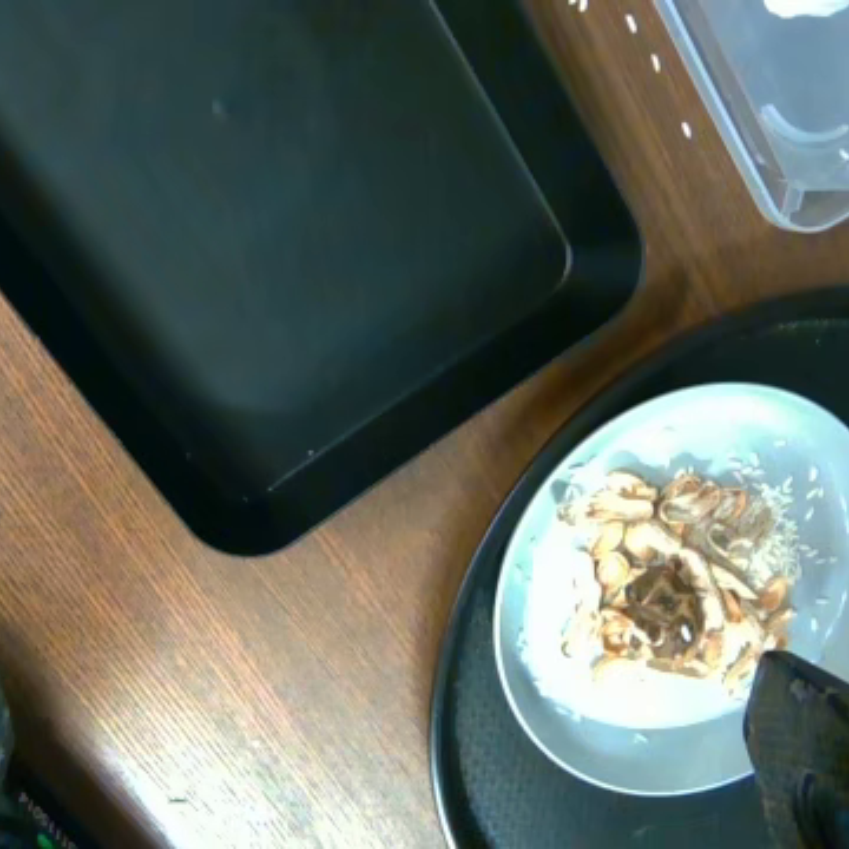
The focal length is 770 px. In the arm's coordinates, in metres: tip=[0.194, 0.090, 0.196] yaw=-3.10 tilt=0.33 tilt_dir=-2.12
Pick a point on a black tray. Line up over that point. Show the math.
Black tray: pixel (274, 196)
Where the gripper would land: (283, 414)
Offset right in the image ≈ -0.002 m
Offset up in the image ≈ 0.081 m
Image right, in the arm's axes = (cos(yaw), sin(yaw)) = (cos(-3.10), sin(-3.10)) = (-0.999, -0.042)
Image up, in the arm's axes = (-sin(yaw), cos(yaw)) = (0.042, -0.999)
Move = offset right * image right + offset up * image up = -0.002 * (-0.999, -0.042) + 0.081 * (0.042, -0.999) = (0.005, -0.081) m
New position = tip + move = (0.194, 0.090) + (0.005, -0.081) = (0.199, 0.009) m
Length of the move = sqrt(0.005^2 + (-0.081)^2) = 0.081 m
Lined up already (within 0.02 m)? 0.081 >= 0.02, so no
